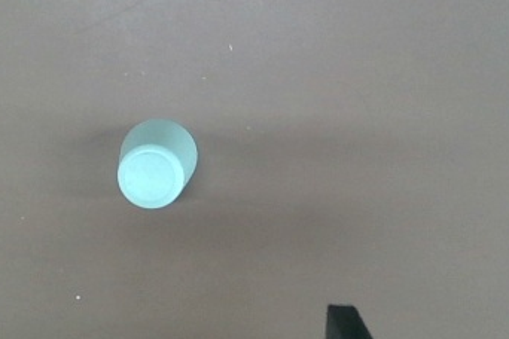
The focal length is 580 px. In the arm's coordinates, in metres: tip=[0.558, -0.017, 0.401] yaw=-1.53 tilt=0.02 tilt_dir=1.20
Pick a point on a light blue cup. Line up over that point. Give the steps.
Light blue cup: pixel (158, 150)
Going straight down, the gripper lands at: (193, 125)
Gap right in the image ≈ -0.027 m
Gap up in the image ≈ -0.009 m
Image right, in the arm's axes = (cos(yaw), sin(yaw)) = (cos(-1.53), sin(-1.53)) = (0.041, -0.999)
Image up, in the arm's axes = (-sin(yaw), cos(yaw)) = (0.999, 0.041)
Move = gap right × image right + gap up × image up = -0.027 × (0.041, -0.999) + (-0.009) × (0.999, 0.041) = (-0.010, 0.027) m
New position = tip + move = (0.558, -0.017) + (-0.010, 0.027) = (0.548, 0.010) m
Length of the move = √((-0.010)² + 0.027²) = 0.029 m
Lined up to begin with (within 0.02 m)? 0.029 ≥ 0.02, so no
